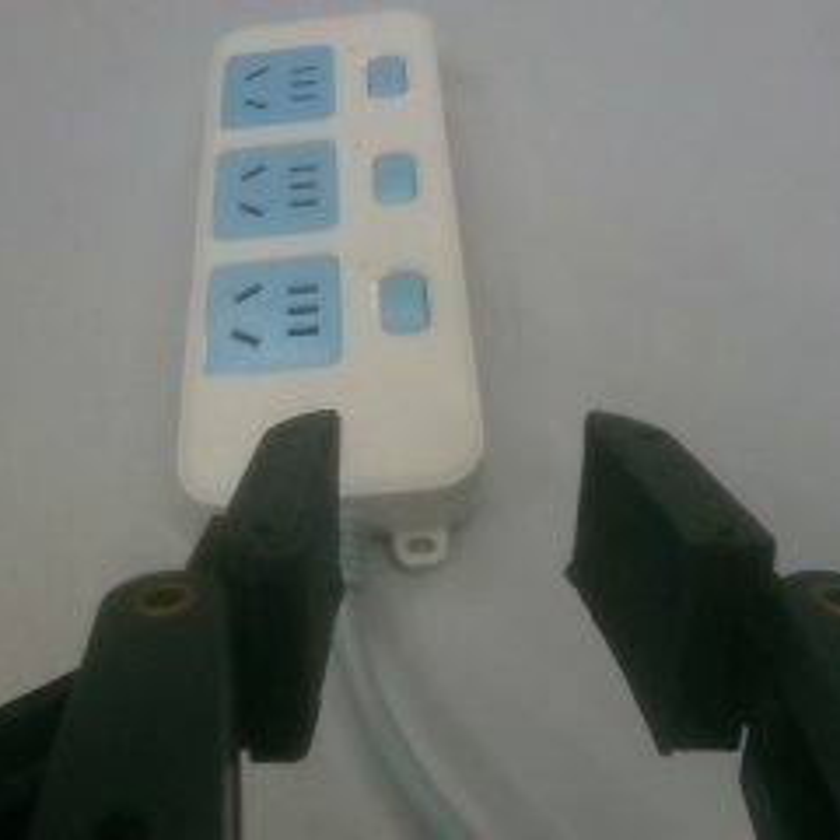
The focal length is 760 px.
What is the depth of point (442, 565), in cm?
18.6
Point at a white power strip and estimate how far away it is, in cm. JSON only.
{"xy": [330, 327], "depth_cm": 18.6}
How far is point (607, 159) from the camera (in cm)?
24.2
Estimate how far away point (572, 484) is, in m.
0.193
